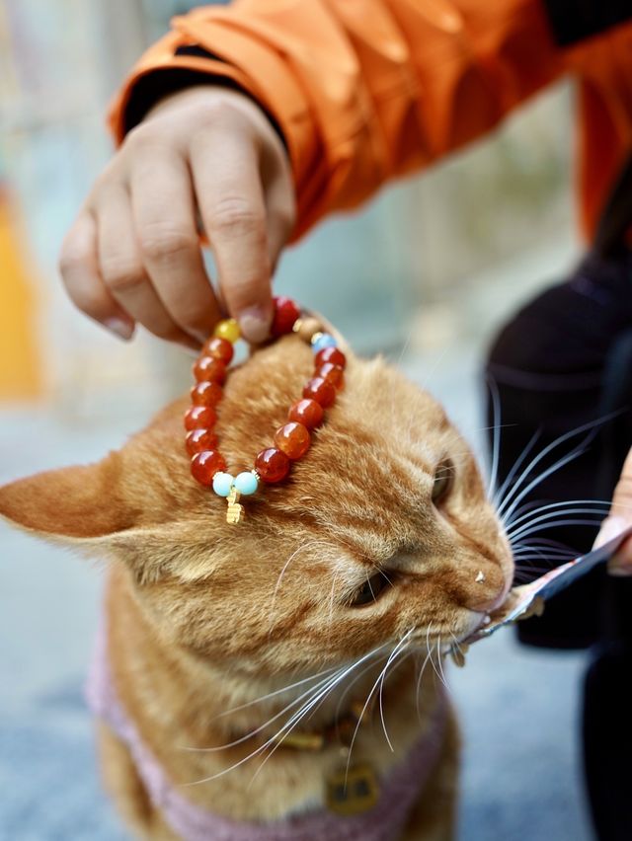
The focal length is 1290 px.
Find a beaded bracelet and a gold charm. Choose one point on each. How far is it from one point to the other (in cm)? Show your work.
Beaded bracelet: pixel (285, 434), depth ~ 40.3 cm
Gold charm: pixel (353, 791), depth ~ 47.1 cm
Gap in the image plane ~ 13.3 cm
Depth gap = 47.1 - 40.3 = 6.8 cm
Straight-line distance = sqrt(gap in the image plane**2 + depth gap**2) = sqrt(13.3**2 + 6.8**2) = 14.9 cm
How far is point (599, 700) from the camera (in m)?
0.55
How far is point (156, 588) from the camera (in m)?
0.43
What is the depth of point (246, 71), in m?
0.48
